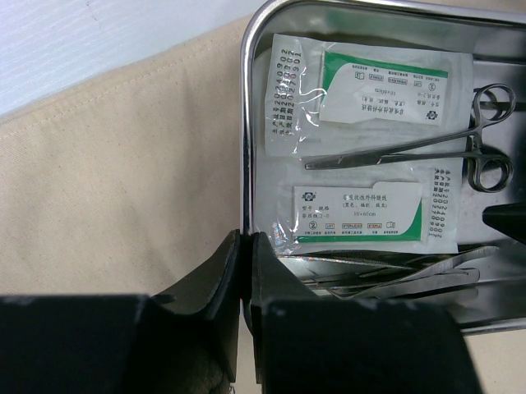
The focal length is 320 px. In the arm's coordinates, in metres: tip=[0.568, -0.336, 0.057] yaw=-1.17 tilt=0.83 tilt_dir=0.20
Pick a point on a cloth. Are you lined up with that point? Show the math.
Cloth: pixel (119, 167)
Spot straight below the gripper: (241, 227)
Offset right in the image ≈ -0.063 m
Offset up in the image ≈ 0.032 m
Image right, in the arm's axes = (cos(yaw), sin(yaw)) = (cos(-1.17), sin(-1.17)) = (0.390, -0.921)
Image up, in the arm's axes = (-sin(yaw), cos(yaw)) = (0.921, 0.390)
Move = offset right × image right + offset up × image up = -0.063 × (0.390, -0.921) + 0.032 × (0.921, 0.390) = (0.005, 0.071) m
New position = tip + move = (0.568, -0.336) + (0.005, 0.071) = (0.573, -0.265) m
Distance to move = √(0.005² + 0.071²) = 0.071 m
Lined up (within 0.02 m)? 0.071 ≥ 0.02, so no
